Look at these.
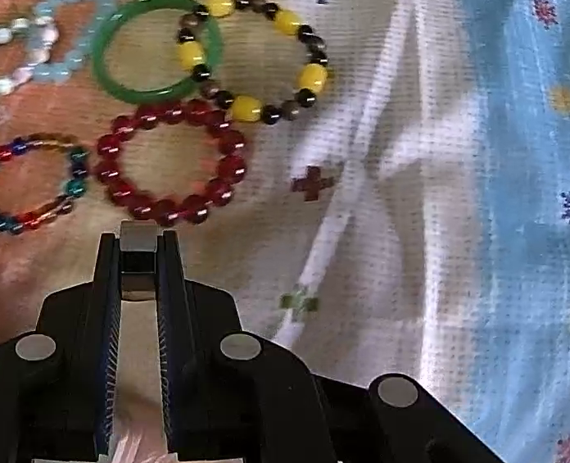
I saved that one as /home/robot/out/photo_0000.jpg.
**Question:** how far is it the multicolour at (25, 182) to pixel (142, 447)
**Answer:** Approximately 16 cm

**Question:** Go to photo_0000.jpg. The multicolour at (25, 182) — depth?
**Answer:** Approximately 23 cm

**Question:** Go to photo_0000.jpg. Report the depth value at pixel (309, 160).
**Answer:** Approximately 23 cm

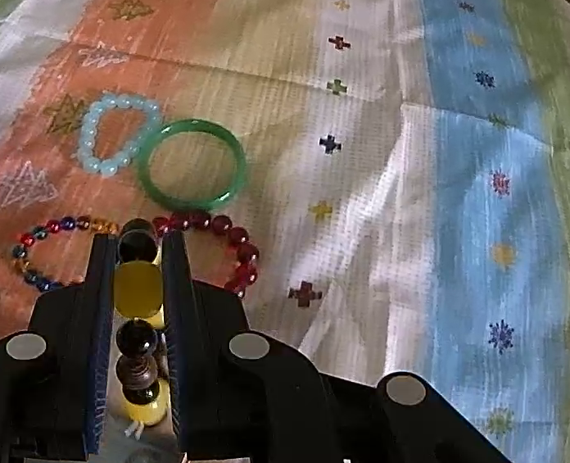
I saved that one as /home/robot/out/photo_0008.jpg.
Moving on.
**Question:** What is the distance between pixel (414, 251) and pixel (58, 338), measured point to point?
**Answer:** Approximately 28 cm

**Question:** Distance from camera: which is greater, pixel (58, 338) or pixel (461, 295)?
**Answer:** Pixel (461, 295)

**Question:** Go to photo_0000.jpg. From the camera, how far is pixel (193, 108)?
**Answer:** Approximately 24 cm

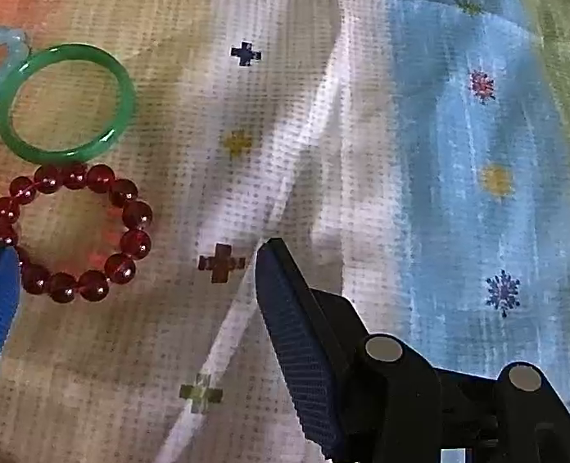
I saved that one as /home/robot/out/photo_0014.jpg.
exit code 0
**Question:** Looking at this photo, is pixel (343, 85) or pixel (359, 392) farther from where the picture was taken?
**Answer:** Pixel (343, 85)

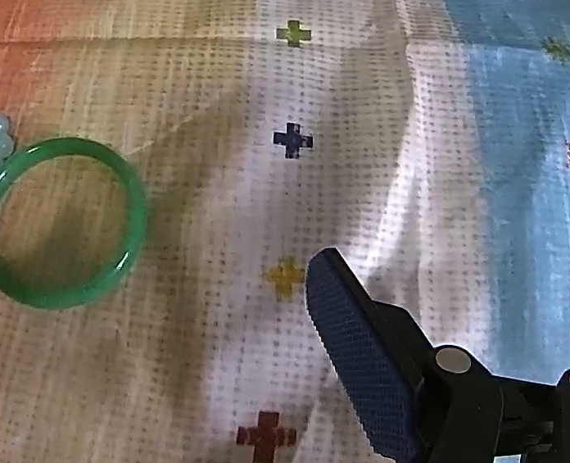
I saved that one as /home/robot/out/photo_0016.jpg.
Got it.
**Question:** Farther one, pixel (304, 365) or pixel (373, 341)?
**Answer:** Pixel (304, 365)

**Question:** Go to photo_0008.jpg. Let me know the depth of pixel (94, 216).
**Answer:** Approximately 30 cm

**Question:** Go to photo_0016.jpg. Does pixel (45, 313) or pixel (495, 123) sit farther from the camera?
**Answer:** Pixel (495, 123)

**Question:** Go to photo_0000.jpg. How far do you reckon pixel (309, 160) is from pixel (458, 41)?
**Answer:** Approximately 11 cm

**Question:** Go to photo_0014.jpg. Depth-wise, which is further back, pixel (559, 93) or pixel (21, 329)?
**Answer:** Pixel (559, 93)

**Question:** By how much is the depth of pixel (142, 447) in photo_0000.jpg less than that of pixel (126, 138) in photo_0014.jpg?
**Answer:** 9 cm

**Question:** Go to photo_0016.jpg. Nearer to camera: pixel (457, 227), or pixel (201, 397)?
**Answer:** Pixel (201, 397)

